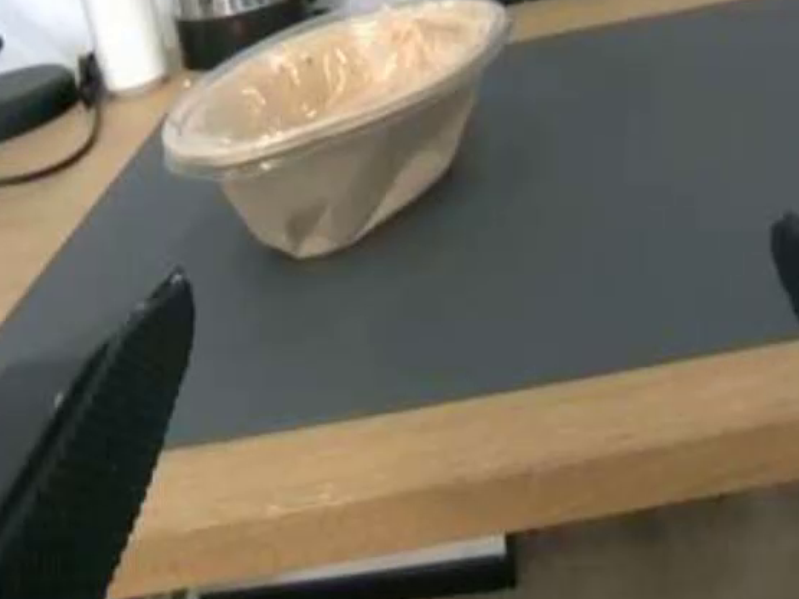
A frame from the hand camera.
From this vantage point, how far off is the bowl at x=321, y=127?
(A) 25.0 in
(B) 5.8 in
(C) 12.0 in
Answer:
(C)
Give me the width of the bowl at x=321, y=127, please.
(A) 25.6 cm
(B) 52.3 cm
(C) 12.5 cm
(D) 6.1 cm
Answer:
(C)
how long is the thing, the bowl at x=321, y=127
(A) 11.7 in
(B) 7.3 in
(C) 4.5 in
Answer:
(B)
